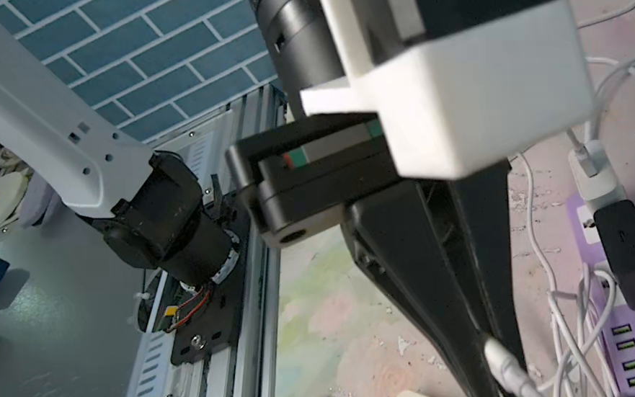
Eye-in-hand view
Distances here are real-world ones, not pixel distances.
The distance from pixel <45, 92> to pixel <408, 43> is 418 mm.
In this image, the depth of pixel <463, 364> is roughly 145 mm.
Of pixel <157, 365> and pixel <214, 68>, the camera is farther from pixel <214, 68>.
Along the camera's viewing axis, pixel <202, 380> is 533 mm out.
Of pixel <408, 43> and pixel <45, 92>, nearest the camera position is pixel <408, 43>.
